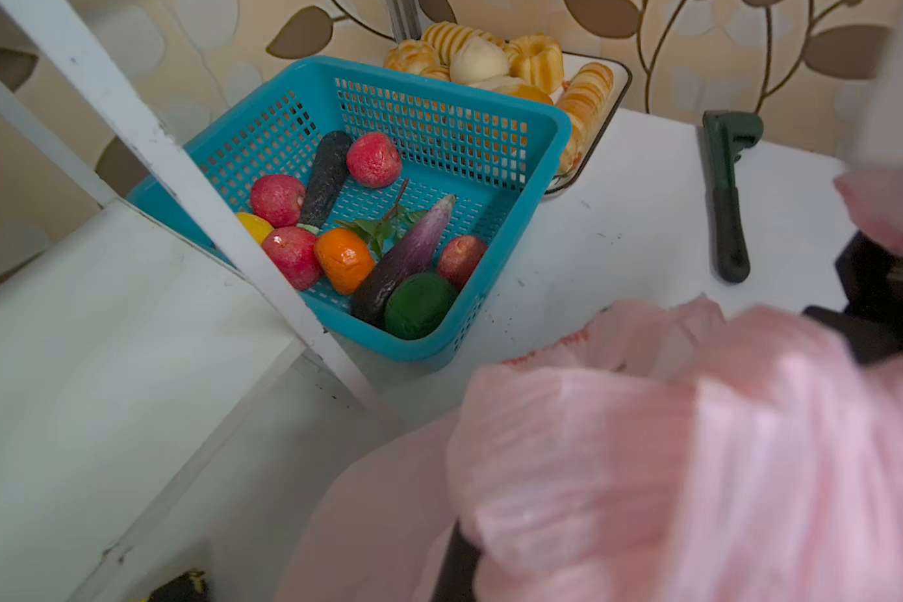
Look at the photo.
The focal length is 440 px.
In the image, to move the orange toy fruit near x=343, y=257 to the teal basket near x=478, y=143, is the direction down or up? -> Up
Is the orange toy fruit near x=343, y=257 narrow enough for the fingers, given they open to 70mm? -> Yes
